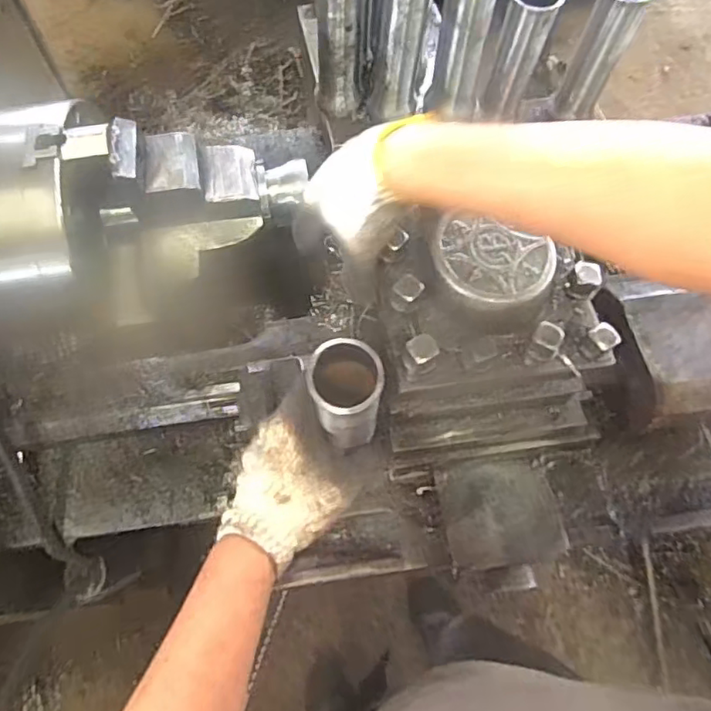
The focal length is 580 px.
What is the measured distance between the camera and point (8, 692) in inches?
48.22

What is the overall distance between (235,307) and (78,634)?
0.977 metres

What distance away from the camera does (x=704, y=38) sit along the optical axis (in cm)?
192.4

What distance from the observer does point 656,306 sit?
517 millimetres

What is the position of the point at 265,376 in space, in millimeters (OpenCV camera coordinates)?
(-93, 15, 584)

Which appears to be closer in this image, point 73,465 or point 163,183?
point 163,183

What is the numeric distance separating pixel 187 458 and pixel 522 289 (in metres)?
0.428

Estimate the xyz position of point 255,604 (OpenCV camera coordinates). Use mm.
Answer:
(-69, 156, 415)

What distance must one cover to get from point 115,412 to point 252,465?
0.213m

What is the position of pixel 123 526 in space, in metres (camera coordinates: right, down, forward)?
(-0.247, 0.171, 0.639)

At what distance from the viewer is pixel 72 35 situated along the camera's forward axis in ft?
6.080

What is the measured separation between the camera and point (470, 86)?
1.931 feet

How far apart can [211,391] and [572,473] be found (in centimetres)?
34.9

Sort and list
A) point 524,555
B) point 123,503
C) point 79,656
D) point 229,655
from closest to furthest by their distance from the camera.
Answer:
point 229,655
point 524,555
point 123,503
point 79,656

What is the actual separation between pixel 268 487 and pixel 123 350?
28.1cm

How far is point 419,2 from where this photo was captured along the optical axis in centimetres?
49.0

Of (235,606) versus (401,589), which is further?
(401,589)

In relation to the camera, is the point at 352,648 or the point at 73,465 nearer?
the point at 73,465

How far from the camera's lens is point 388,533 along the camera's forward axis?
55.1 cm

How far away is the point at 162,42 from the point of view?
187.2 cm

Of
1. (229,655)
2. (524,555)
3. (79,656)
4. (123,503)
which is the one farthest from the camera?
(79,656)

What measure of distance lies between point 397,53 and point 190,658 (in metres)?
0.529

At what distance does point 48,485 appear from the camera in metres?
0.636
